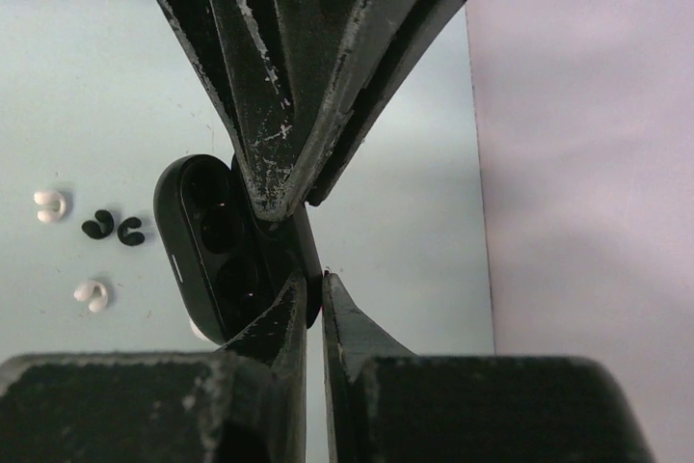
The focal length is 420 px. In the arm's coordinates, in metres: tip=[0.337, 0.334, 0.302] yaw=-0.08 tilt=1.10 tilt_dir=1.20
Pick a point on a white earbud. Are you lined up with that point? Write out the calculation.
White earbud: pixel (50, 198)
Where the gripper would land if it went straight down: (169, 286)
Gap right in the image ~ -0.102 m
Gap up in the image ~ 0.072 m
Image right, in the arm's axes = (cos(yaw), sin(yaw)) = (cos(-0.08), sin(-0.08)) = (0.997, -0.080)
Image up, in the arm's axes = (-sin(yaw), cos(yaw)) = (0.080, 0.997)
Move = gap right * image right + gap up * image up = -0.102 * (0.997, -0.080) + 0.072 * (0.080, 0.997) = (-0.096, 0.080) m
Goal = tip + move = (0.337, 0.334) + (-0.096, 0.080) = (0.241, 0.414) m
Distance to move = sqrt((-0.096)**2 + 0.080**2) = 0.125 m
Lined up (within 0.02 m)? 0.125 >= 0.02, so no
